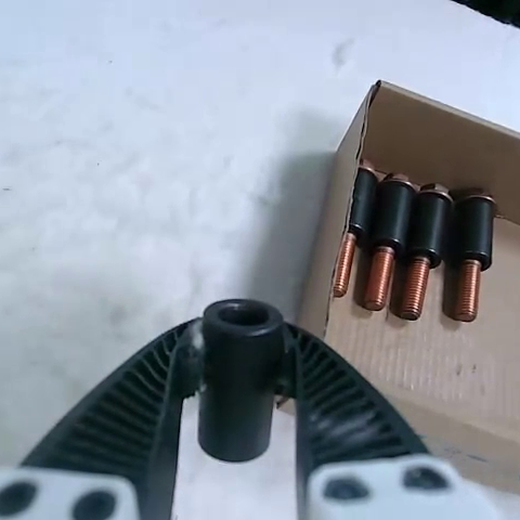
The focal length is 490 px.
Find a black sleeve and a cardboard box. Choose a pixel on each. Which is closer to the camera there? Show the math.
Black sleeve: at (237, 380), depth ≈ 12.4 cm
Cardboard box: at (470, 141), depth ≈ 23.4 cm
Depths: 12.4 < 23.4
Closer to the camera: black sleeve
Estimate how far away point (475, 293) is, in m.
0.235
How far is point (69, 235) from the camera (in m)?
0.208
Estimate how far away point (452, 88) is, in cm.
32.1
